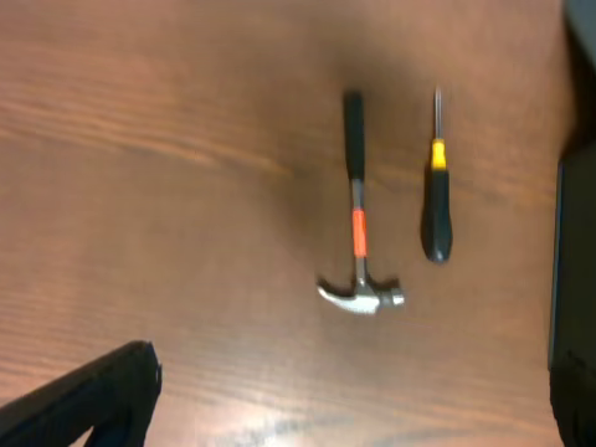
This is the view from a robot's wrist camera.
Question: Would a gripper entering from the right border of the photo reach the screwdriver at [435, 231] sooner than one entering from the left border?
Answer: Yes

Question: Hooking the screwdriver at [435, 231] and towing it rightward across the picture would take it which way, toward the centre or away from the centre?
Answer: Away from the centre

